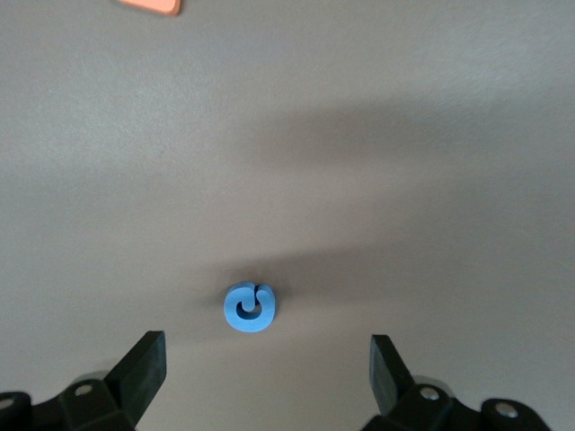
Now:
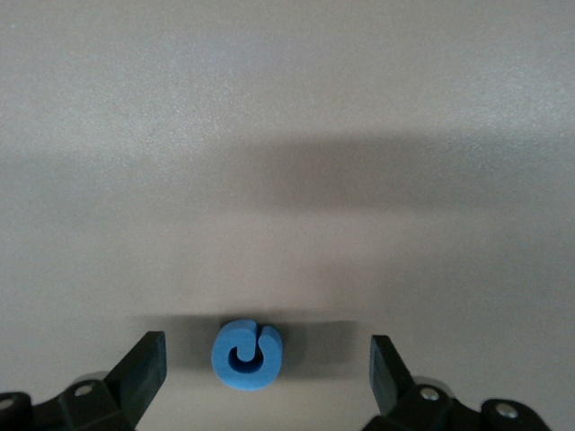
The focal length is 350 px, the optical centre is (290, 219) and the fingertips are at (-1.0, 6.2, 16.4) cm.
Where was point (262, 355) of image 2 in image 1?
[260, 305]
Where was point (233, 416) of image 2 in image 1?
[245, 353]
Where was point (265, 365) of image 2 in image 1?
[264, 312]
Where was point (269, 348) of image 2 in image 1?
[265, 300]
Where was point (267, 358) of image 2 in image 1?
[264, 307]
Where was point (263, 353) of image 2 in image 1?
[261, 303]
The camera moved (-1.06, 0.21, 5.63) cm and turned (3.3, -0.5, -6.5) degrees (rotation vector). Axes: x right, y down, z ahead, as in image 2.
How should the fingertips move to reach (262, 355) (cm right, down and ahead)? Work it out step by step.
Same point in image 1: (260, 305)
Lens distortion: small
With the camera's turn undone = (260, 305) rotated by (-3.3, 0.5, 6.5) degrees = (252, 323)
Shift in y = 323 - 355 = -32 px
Pixels from centre = 323 - 219 = 104 px
Depth = (focal length × move down - pixels from centre × move ahead) / shift = (350 × 0.21 - 104 × 5.63) / (-32) = (73.5 - 585.52) / (-32) = -512.02 / (-32) = 16.0 cm
Right of the camera = (x - centre x) × depth / focal length = (262 - 290) × 16.0 / 350 = -1.3 cm
Down from the camera = (y - centre y) × depth / focal length = (355 - 219) × 16.0 / 350 = 6.2 cm
Offset = (right, down, depth) - fingertips = (-1.3, 6.2, 16.0) - (-1.0, 6.2, 16.4) = (-0.3, 0.0, -0.4) cm
Between the fingers? yes
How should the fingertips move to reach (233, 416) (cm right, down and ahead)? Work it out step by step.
Same point in image 1: (245, 353)
Lens distortion: small
With the camera's turn undone = (245, 353) rotated by (-3.3, 0.5, 6.5) degrees = (231, 370)
Shift in y = 370 - 416 = -46 px
Pixels from centre = 370 - 219 = 151 px
Depth = (focal length × move down - pixels from centre × move ahead) / shift = (350 × 0.21 - 151 × 5.63) / (-46) = (73.5 - 850.13) / (-46) = -776.63 / (-46) = 16.9 cm
Right of the camera = (x - centre x) × depth / focal length = (233 - 290) × 16.9 / 350 = -2.8 cm
Down from the camera = (y - centre y) × depth / focal length = (416 - 219) × 16.9 / 350 = 9.5 cm
Offset = (right, down, depth) - fingertips = (-2.8, 9.5, 16.9) - (-1.0, 6.2, 16.4) = (-1.8, 3.3, 0.5) cm
Between the fingers? no
